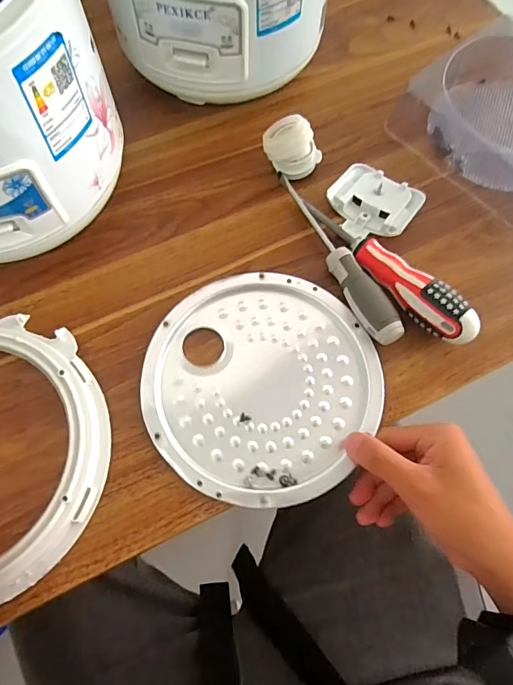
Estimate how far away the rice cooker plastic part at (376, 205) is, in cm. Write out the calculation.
Edge pixels: (331, 185), (407, 226)
Real size across the view ≈ 7.8 cm
Size in the image = sqrt((407 - 331)^2 + (226 - 185)^2) = 86 px
Focal length ≈ 440 px
Distance = focal length * real size / size in the image = 440 * 7.8 / 86 = 39.9 cm
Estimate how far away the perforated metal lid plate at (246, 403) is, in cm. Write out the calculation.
Edge pixels: (139, 390), (384, 390)
Real size across the view ≈ 19.1 cm
Size in the image = 384 - 139 = 245 px
Distance = focal length * real size / size in the image = 440 * 19.1 / 245 = 34.3 cm
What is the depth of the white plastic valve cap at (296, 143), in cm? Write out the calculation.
Edge pixels: (279, 119), (304, 178)
Real size across the view ≈ 5.8 cm
Size in the image = sqrt((304 - 279)^2 + (178 - 119)^2) = 64 px
Distance = focal length * real size / size in the image = 440 * 5.8 / 64 = 39.9 cm
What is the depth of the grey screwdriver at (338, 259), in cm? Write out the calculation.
Edge pixels: (280, 176), (401, 338)
Real size across the view ≈ 17.0 cm
Size in the image = sqrt((401 - 280)^2 + (338 - 176)^2) = 202 px
Distance = focal length * real size / size in the image = 440 * 17.0 / 202 = 37.0 cm
